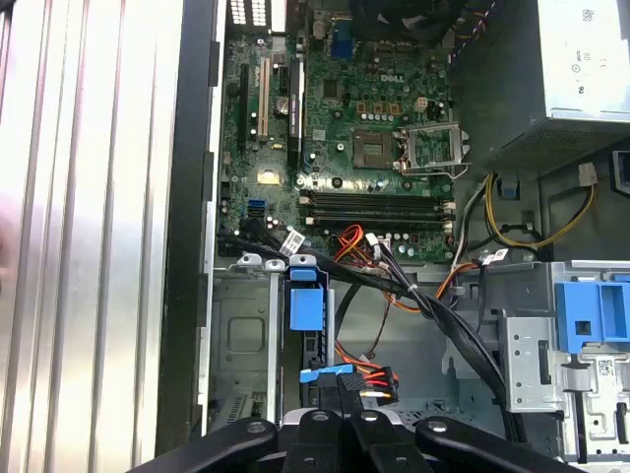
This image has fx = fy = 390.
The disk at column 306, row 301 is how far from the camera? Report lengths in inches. 9.9 in.
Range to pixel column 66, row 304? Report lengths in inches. 15.3 in.
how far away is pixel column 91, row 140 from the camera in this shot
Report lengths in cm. 41.0 cm.
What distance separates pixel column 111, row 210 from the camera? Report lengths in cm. 40.4 cm.
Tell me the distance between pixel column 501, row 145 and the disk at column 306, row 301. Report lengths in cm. 22.8 cm.
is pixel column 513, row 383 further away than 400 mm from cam No.
